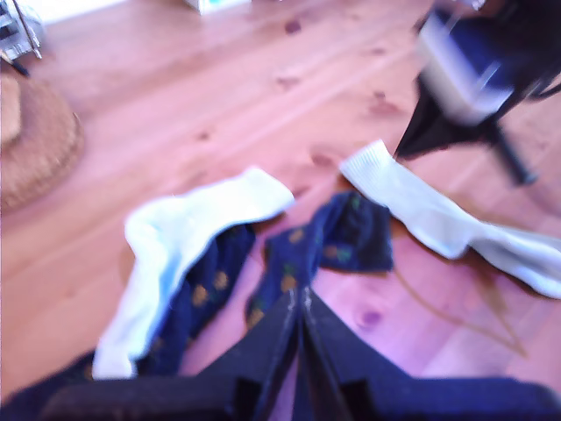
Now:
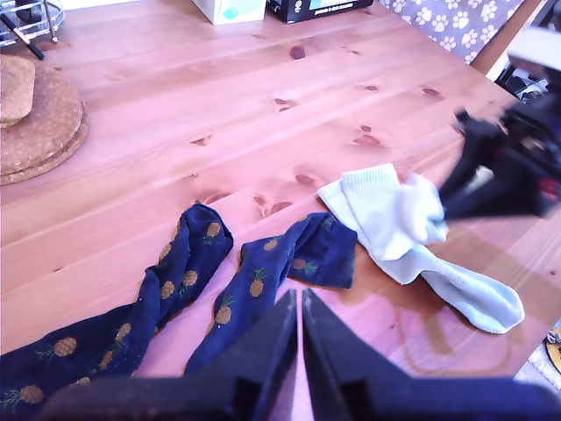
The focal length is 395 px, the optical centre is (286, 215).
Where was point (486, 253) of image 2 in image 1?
[536, 210]
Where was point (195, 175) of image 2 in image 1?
[204, 172]
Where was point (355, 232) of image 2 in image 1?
[387, 209]
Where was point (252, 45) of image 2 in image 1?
[242, 26]
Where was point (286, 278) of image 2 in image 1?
[318, 269]
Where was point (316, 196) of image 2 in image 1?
[338, 175]
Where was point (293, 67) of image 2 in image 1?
[290, 43]
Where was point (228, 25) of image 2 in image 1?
[215, 11]
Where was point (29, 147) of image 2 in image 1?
[24, 169]
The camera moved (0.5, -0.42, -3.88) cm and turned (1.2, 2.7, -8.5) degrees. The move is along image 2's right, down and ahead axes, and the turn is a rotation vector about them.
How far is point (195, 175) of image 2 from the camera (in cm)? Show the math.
Match in image 1: (204, 172)
Lens distortion: small
Corrected for the turn = (204, 172) rotated by (-1.2, -2.7, 8.5) degrees = (191, 167)
Shift in y = 167 - 175 = -8 px, too small to triangulate
Depth ≈ 45.2 cm
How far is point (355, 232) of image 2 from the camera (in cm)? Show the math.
Match in image 1: (387, 209)
Lens distortion: small
Corrected for the turn = (387, 209) rotated by (-1.2, -2.7, 8.5) degrees = (367, 231)
Shift in x = 367 - 355 = 12 px
Pixels from centre = 367 - 286 = 81 px
Depth = (focal length * move right - pixels from centre * move ahead) / shift = (395 * 0.5 - 81 * (-3.88)) / 12 = (197.5 - (-314.28)) / 12 = 511.78 / 12 = 42.6 cm
